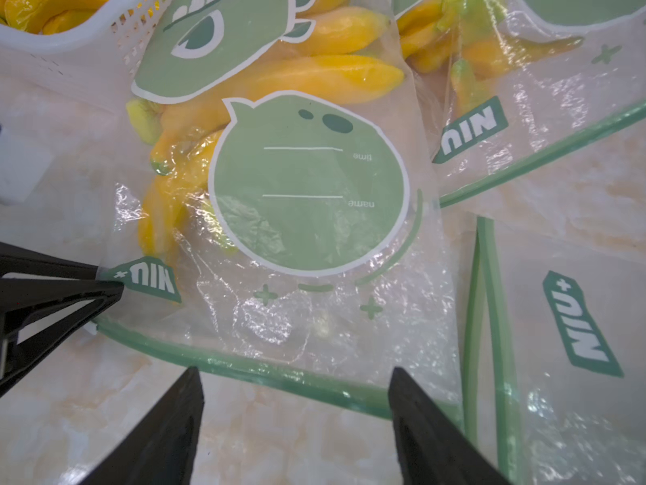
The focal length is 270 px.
> After going 0.09 m forward, am I still short of the green zip strip at 277,378?
no
> Is the green zip strip at 277,378 left or right of the gripper, and by how much?
left by 0.017 m
